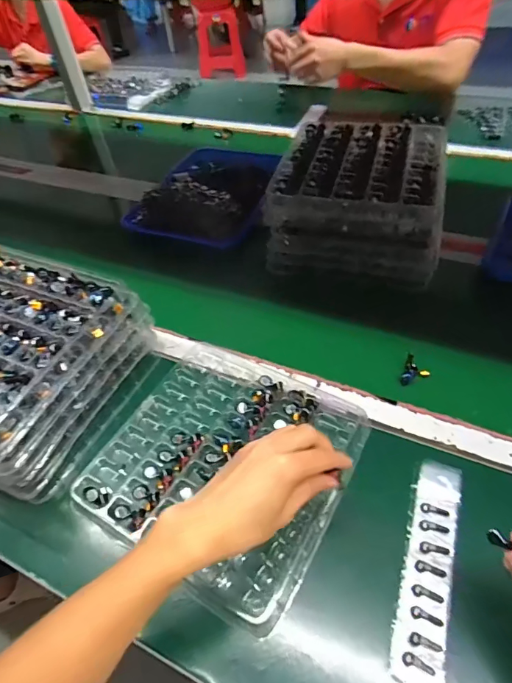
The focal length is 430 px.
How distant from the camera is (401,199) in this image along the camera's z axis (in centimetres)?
60.9

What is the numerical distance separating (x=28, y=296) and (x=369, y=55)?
0.963m

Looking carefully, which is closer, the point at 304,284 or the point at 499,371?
the point at 499,371

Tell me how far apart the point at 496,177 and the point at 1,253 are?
1053 mm

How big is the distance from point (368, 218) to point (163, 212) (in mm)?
383

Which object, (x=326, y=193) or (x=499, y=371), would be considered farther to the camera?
(x=326, y=193)

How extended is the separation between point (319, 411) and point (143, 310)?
26.5 cm

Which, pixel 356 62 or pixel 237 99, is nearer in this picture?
pixel 356 62

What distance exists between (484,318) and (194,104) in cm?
117.0

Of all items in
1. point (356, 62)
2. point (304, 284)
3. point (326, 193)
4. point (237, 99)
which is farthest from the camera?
point (237, 99)

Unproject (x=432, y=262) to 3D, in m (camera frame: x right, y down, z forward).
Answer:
(0.264, -0.118, 0.641)

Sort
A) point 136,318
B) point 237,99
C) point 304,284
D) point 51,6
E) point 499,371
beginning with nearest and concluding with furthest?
point 499,371
point 136,318
point 304,284
point 51,6
point 237,99

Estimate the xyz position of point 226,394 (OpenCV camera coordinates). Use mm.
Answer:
(-37, 67, 545)

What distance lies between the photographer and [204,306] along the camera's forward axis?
2.454ft

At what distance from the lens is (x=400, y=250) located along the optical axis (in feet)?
2.095

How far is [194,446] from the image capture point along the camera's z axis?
1.618 ft

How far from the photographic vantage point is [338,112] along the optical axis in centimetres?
118.0

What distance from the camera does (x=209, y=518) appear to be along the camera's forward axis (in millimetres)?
329

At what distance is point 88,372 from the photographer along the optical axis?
1.670ft

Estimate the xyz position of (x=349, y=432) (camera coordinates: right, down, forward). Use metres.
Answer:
(0.106, 0.104, 0.490)

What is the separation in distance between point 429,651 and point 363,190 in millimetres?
543

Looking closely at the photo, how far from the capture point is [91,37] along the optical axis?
61.10 inches

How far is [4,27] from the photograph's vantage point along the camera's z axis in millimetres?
1652
